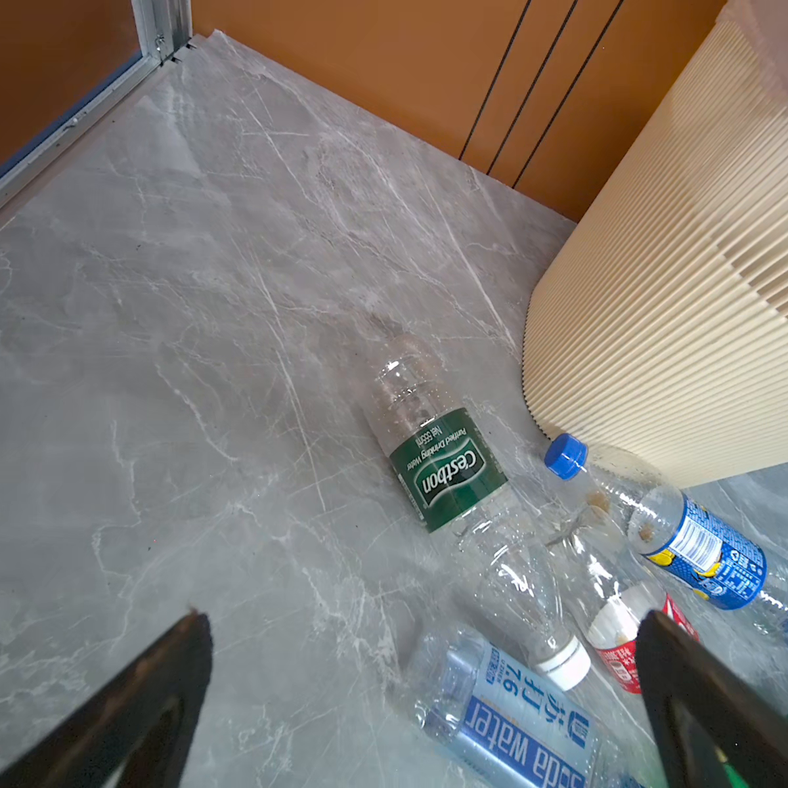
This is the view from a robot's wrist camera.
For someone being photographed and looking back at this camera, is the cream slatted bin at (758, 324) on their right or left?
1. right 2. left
2
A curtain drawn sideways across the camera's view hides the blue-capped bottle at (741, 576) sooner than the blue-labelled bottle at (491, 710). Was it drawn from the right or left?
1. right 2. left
1
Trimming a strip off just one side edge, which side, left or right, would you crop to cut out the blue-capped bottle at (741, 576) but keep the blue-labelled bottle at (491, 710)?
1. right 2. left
1
